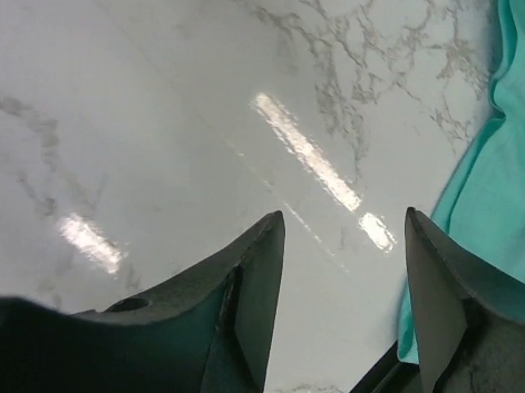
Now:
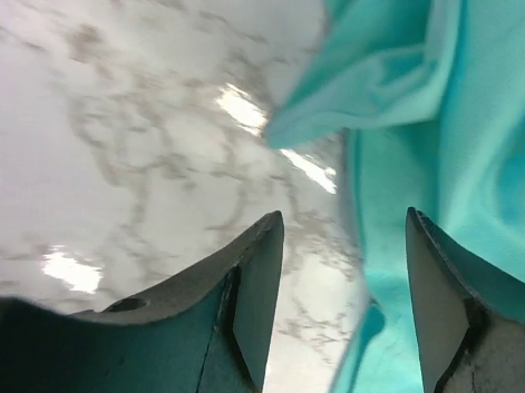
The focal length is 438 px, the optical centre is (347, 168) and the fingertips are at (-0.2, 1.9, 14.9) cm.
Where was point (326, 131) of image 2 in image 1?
out of view
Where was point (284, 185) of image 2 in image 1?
[452, 16]
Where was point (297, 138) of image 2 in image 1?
out of view
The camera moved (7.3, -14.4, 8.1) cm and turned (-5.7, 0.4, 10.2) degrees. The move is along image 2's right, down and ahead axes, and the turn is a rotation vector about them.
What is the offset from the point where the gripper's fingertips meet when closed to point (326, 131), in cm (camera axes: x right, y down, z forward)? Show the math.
Match in image 1: out of view, so can't triangulate
Depth ≈ 16.6 cm
Right of the camera = (x - centre x) · depth / focal length = (326 - 347) · 16.6 / 438 = -0.8 cm
Down from the camera = (y - centre y) · depth / focal length = (131 - 168) · 16.6 / 438 = -1.4 cm
From the fingertips = (right, down, depth) - fingertips = (-0.8, -1.4, 16.6) - (-0.2, 1.9, 14.9) = (-0.6, -3.3, 1.7) cm
If I closed now, would that point be between the fingertips? no
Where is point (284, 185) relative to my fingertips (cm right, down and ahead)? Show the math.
Match in image 1: (452, 16)
Lens distortion: small
With the camera's turn undone = (452, 16) rotated by (5.7, -0.4, -10.2) degrees = (420, -51)
Disparity in y = -51 - 185 = -236 px
Pixels from centre = -51 - 168 = -219 px
Depth = (focal length · move down - pixels from centre · move ahead) / disparity = (438 · (-14.4) - (-219) · 8.1) / (-236) = (-6307.2 - (-1773.9)) / (-236) = -4533.3 / (-236) = 19.2 cm
Right of the camera = (x - centre x) · depth / focal length = (284 - 347) · 19.2 / 438 = -2.8 cm
Down from the camera = (y - centre y) · depth / focal length = (185 - 168) · 19.2 / 438 = 0.7 cm
From the fingertips = (right, down, depth) - fingertips = (-2.8, 0.7, 19.2) - (-0.2, 1.9, 14.9) = (-2.6, -1.2, 4.3) cm
If I closed now, would that point be between the fingertips? no
